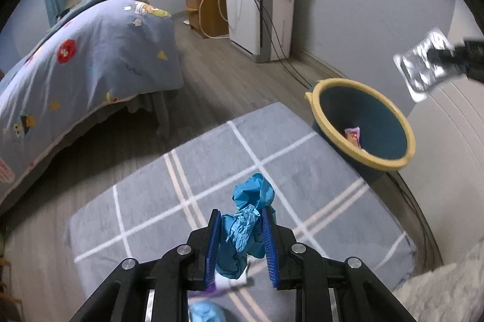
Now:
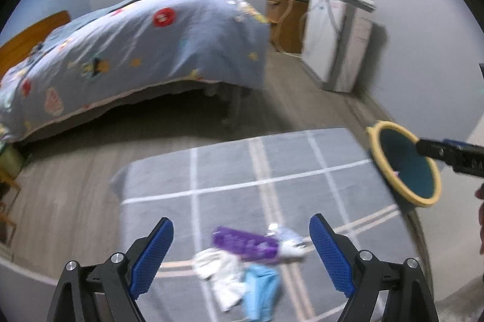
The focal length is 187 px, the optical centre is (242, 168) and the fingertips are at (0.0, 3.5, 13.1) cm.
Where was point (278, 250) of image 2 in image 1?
[216, 282]
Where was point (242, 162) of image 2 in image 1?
[162, 185]
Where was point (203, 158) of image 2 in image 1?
[124, 194]
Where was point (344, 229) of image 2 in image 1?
[297, 233]
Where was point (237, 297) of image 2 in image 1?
out of view
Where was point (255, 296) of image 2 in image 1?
out of view
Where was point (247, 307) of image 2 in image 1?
out of view
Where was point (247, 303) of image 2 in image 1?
out of view
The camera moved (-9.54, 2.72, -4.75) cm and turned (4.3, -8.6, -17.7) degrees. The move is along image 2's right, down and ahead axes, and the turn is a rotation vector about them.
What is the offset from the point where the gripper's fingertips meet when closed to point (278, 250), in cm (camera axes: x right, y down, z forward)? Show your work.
In image 1: (216, 282)
Lens distortion: too large to triangulate
Depth by eye ≈ 23.1 cm
Right of the camera ≈ 4.8 cm
Down from the camera ≈ 11.1 cm
Offset = (right, down, depth) - fingertips = (4.8, 11.1, 23.1) - (0.0, 3.5, 13.1) = (4.8, 7.6, 10.0) cm
Would closing now pinch that exact spot? no
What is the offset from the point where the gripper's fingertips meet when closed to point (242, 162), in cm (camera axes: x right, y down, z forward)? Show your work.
In image 1: (162, 185)
Lens distortion: too large to triangulate
Depth by eye ≈ 34.6 cm
Right of the camera = (x - centre x) × depth / focal length = (242 - 242) × 34.6 / 187 = 0.0 cm
Down from the camera = (y - centre y) × depth / focal length = (162 - 168) × 34.6 / 187 = -1.1 cm
Offset = (right, down, depth) - fingertips = (0.0, -1.1, 34.6) - (0.0, 3.5, 13.1) = (0.0, -4.6, 21.5) cm
Would closing now pinch that exact spot? no
